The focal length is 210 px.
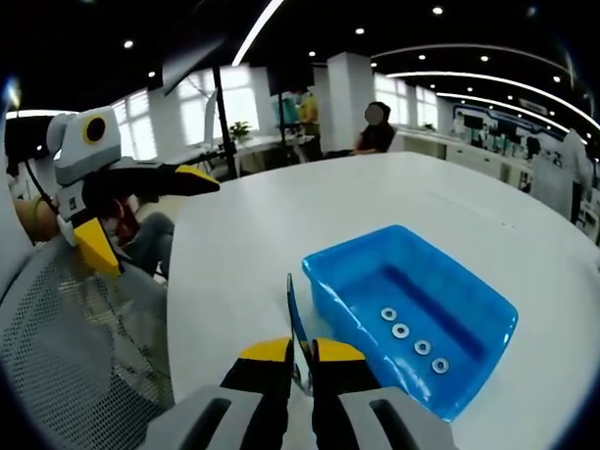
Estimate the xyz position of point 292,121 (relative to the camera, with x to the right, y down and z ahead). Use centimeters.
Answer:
(-6.6, -93.0, 168.1)

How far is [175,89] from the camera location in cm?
285.2

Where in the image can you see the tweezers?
(291, 310)

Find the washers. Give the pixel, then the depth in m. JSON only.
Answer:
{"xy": [400, 329], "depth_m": 0.153}

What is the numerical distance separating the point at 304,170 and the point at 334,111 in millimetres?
3953

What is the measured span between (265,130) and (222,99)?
3.565 m

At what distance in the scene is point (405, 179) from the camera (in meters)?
0.541

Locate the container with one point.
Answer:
(329, 280)

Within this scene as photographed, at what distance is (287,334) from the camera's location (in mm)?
167

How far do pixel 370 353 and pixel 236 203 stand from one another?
0.435m

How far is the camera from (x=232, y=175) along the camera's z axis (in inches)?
37.08

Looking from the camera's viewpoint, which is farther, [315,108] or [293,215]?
[315,108]

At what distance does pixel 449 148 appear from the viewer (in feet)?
6.563

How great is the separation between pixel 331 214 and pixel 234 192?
30.5 cm

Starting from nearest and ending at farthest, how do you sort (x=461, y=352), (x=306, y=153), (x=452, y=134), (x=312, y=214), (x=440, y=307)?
(x=461, y=352) → (x=440, y=307) → (x=312, y=214) → (x=306, y=153) → (x=452, y=134)

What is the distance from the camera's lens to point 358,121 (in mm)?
3609

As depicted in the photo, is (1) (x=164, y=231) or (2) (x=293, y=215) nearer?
(2) (x=293, y=215)

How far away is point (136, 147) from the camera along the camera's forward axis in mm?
2909

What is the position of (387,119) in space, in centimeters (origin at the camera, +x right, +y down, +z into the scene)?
(83.5, -103.3, 167.7)

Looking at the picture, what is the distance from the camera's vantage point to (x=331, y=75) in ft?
11.387
